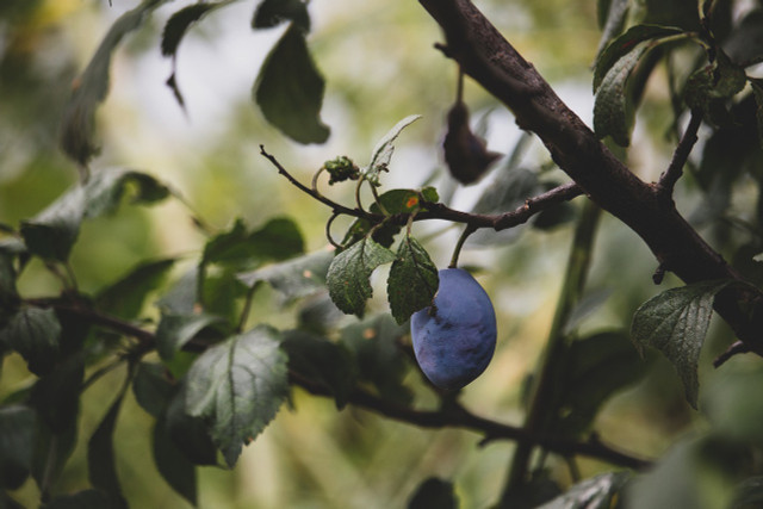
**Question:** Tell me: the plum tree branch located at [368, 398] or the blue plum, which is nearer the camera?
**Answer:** The blue plum, I think.

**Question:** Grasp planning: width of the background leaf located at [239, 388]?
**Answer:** I'd put it at 37 millimeters.

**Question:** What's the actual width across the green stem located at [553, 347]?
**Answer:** 9 millimeters

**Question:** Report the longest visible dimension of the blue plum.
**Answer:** I'd guess 41 millimeters.

